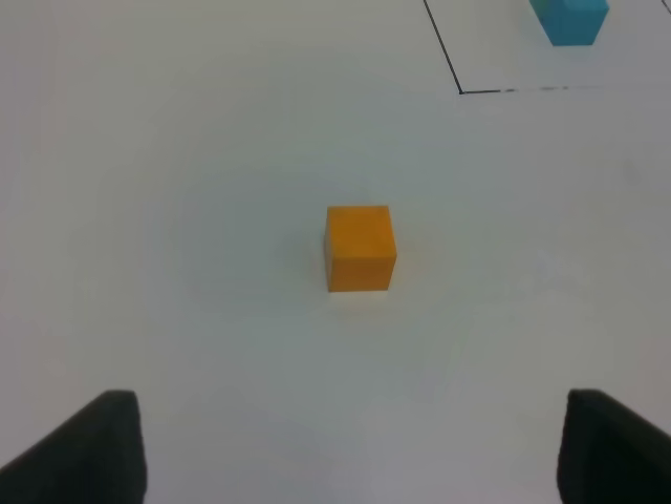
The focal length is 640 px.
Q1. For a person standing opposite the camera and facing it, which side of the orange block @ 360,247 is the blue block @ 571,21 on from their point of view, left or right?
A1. left

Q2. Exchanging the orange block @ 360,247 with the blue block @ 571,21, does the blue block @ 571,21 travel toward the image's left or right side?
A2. left

